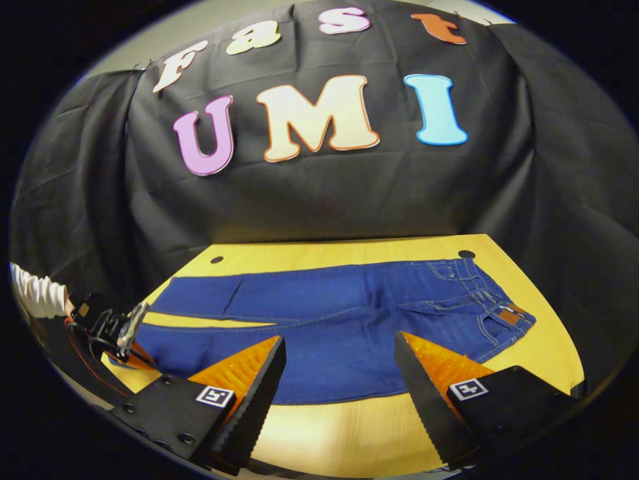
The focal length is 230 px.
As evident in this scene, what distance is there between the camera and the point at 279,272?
591 millimetres

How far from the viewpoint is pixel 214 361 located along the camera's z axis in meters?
0.308

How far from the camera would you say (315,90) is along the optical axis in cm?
50.0

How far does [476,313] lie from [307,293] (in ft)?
1.218

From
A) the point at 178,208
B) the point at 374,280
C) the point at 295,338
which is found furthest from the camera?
the point at 178,208

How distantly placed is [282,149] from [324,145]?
0.127 meters

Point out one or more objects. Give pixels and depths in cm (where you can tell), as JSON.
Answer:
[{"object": "jeans", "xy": [337, 334], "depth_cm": 36.2}, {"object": "white sleeve", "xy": [35, 293]}]

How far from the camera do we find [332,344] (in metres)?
0.342

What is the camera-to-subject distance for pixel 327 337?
36.0cm

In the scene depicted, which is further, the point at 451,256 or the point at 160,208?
the point at 160,208

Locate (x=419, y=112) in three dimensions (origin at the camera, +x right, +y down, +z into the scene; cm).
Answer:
(27.5, -41.8, 47.6)

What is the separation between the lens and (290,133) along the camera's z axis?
568 mm

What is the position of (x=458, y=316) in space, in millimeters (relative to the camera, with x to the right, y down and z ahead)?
(258, 163, 328)

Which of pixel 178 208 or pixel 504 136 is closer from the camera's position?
pixel 504 136

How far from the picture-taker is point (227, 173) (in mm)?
652

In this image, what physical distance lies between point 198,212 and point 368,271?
0.658 meters

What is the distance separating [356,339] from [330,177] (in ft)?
1.602

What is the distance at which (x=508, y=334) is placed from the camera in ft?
0.786
